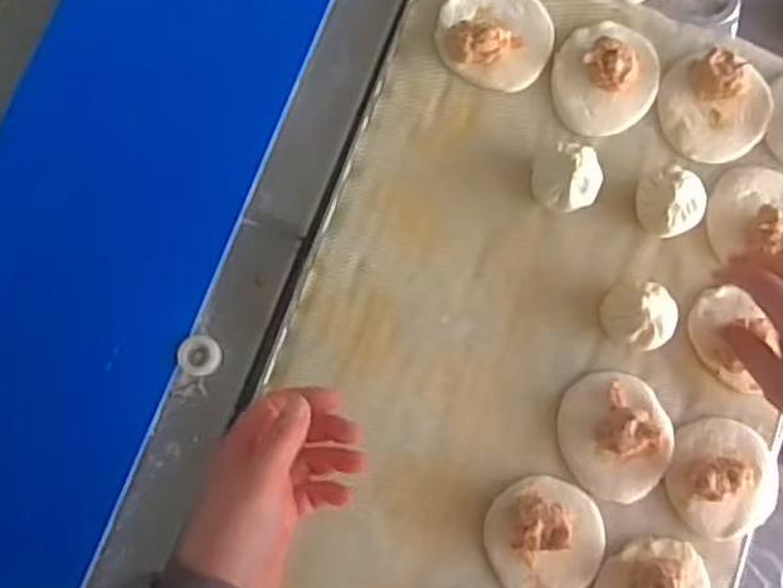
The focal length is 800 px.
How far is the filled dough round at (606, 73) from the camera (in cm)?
64.9
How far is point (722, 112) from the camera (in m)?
0.63
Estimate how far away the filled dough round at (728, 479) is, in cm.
60.6
